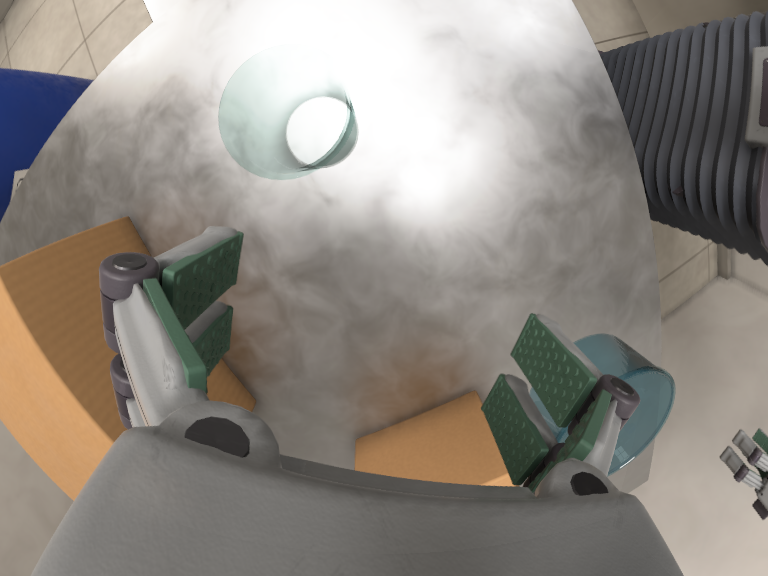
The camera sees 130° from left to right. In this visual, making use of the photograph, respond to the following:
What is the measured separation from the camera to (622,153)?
343mm

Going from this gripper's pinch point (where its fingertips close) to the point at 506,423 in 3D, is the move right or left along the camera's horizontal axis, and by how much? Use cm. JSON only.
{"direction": "right", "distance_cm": 5.1}

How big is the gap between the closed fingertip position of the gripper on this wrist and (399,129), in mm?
279

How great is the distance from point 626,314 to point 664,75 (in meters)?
0.51

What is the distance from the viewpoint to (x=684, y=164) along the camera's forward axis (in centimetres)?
39.1

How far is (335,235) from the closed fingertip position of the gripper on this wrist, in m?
0.26

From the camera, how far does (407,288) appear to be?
40.1 cm

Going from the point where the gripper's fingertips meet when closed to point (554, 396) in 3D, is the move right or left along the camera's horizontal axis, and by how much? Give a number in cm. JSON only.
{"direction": "right", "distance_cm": 5.9}

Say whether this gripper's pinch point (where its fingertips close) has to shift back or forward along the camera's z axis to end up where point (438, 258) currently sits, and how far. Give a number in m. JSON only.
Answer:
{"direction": "forward", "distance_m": 0.261}

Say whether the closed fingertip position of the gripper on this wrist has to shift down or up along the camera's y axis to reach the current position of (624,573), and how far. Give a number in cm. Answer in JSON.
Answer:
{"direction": "down", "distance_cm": 1.9}

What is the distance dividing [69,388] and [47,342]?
0.145ft

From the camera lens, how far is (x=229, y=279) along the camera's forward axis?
0.11 metres

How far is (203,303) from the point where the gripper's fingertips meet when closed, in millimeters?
64

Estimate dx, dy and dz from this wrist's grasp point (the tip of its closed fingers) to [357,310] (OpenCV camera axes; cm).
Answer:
(-2.9, 1.0, 28.1)

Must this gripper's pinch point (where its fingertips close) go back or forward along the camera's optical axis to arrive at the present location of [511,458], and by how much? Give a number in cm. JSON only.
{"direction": "back", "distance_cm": 1.9}

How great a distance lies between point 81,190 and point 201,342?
0.46 metres

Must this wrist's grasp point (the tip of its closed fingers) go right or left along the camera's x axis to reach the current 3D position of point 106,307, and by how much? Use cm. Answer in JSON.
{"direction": "left", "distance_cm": 6.2}

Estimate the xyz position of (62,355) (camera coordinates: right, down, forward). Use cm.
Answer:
(-27.9, 5.9, 19.6)

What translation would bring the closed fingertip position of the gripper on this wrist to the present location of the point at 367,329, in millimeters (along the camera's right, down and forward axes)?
(-18, 34, 291)

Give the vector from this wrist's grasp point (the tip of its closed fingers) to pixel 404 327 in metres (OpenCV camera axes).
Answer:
(0.028, 0.032, 0.292)
